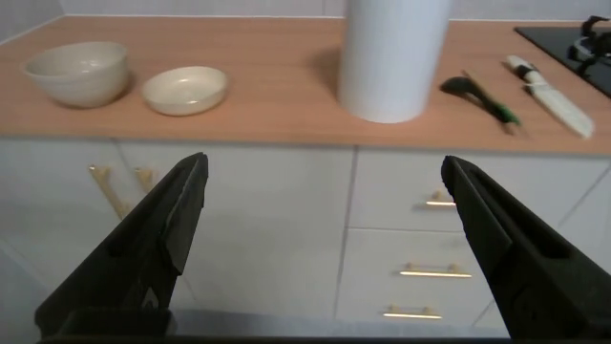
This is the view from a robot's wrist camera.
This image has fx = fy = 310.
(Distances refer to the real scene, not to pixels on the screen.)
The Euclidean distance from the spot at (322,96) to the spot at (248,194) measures 21.7cm.
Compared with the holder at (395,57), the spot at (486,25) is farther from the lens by 40.1cm.
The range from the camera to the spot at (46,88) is 44.1cm.
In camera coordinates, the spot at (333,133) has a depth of 44.0cm.
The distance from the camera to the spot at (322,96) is 51.0cm.
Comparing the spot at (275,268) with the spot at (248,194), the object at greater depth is the spot at (275,268).
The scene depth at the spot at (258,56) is 62.7cm.
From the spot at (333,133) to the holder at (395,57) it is 12.5cm.
